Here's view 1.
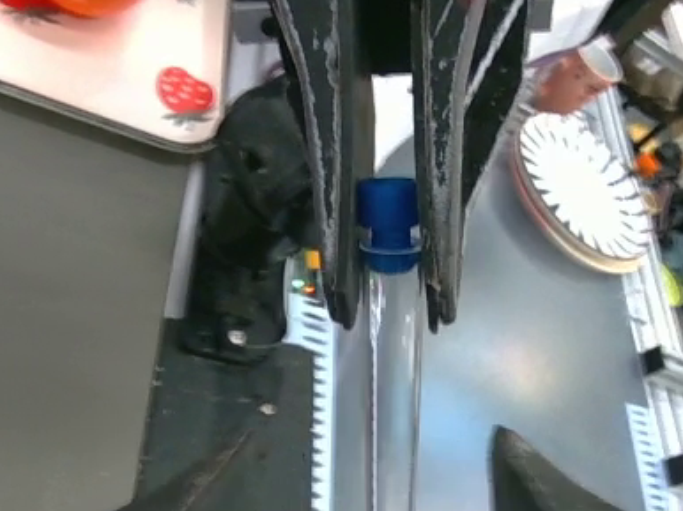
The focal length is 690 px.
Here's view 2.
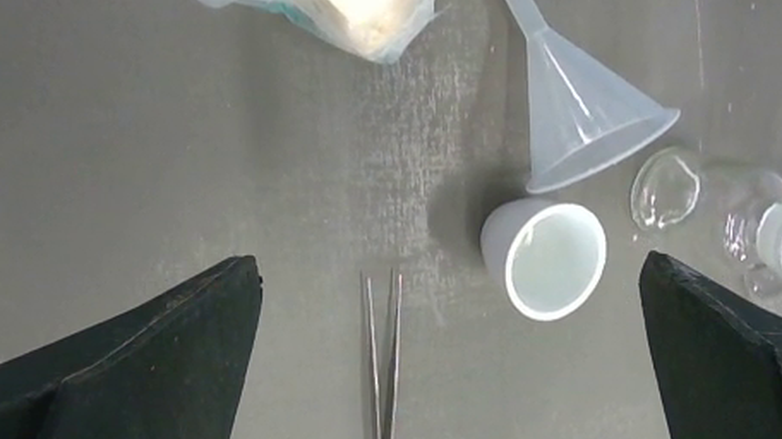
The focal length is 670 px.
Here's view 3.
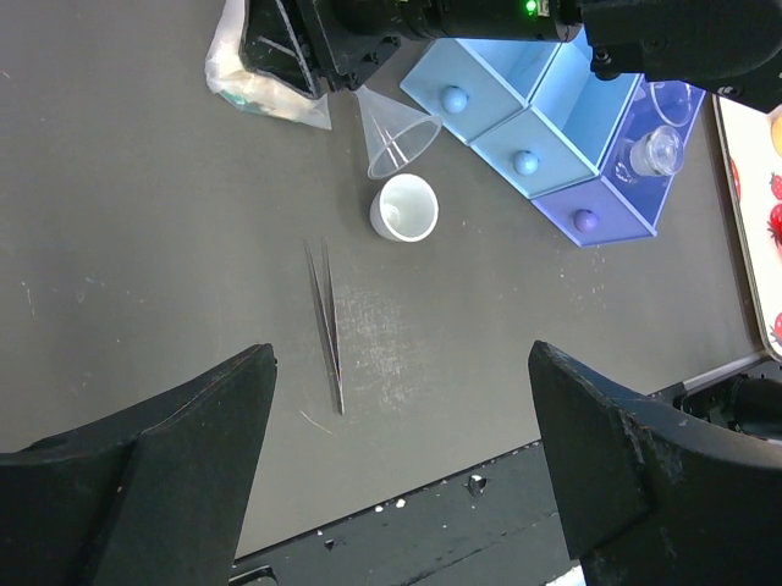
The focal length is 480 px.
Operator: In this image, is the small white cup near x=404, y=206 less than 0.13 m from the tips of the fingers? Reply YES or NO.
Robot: NO
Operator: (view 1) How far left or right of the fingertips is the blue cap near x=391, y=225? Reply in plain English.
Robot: Close to 0.003 m to the right.
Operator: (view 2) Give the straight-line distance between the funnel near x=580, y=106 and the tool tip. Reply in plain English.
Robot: Distance is 0.116 m.
